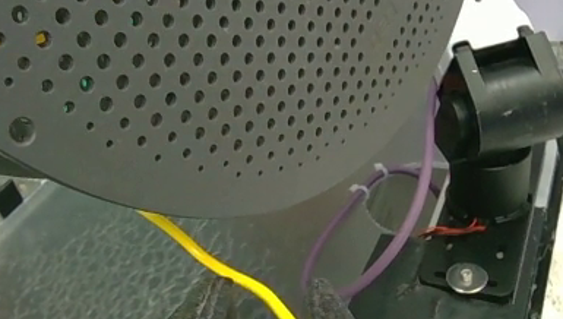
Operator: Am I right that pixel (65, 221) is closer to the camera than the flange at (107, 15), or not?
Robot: nope
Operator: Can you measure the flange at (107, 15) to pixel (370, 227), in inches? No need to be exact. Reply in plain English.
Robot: The actual distance between the flange at (107, 15) and pixel (370, 227) is close to 18in.
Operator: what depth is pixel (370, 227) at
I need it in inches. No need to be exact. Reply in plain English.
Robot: The distance from the camera to pixel (370, 227) is 21in.
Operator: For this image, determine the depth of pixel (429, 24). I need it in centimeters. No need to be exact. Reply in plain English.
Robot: From the lens, pixel (429, 24) is about 16cm away.
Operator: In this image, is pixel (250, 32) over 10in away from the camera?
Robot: nope
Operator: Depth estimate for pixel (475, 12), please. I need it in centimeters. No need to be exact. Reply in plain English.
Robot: The camera sees pixel (475, 12) at a depth of 45cm.
